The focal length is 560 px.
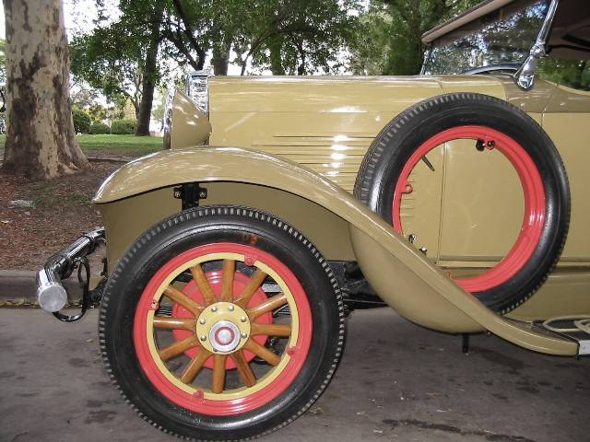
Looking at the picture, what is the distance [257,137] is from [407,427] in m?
1.46

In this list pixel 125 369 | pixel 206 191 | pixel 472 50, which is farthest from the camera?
pixel 472 50

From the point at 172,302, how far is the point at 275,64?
1223 centimetres

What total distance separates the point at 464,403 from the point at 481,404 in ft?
0.26

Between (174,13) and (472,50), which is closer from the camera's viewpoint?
(472,50)

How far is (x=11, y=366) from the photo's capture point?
2.89m

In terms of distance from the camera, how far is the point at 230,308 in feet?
7.18

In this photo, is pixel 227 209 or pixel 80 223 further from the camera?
pixel 80 223

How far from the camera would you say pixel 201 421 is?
2.13 meters

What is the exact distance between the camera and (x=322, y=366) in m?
2.16

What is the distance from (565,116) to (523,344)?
114 cm

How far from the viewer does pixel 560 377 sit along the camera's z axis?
287 cm

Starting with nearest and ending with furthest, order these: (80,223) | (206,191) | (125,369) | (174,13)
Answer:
(125,369) < (206,191) < (80,223) < (174,13)

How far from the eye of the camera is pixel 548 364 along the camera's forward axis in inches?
120

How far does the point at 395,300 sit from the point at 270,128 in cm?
102

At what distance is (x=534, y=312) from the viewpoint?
2.65 m

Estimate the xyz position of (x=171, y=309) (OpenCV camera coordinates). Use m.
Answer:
(-0.56, 0.41, 2.57)

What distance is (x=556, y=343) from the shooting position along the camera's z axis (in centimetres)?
225

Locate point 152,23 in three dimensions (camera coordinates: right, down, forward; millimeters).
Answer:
(-3104, -4310, 12234)

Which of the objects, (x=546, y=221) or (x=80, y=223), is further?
(x=80, y=223)

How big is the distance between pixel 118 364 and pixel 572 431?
184cm

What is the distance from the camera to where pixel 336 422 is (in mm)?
2379

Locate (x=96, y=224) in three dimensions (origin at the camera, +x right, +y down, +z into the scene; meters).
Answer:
(-2.05, 0.03, 5.79)
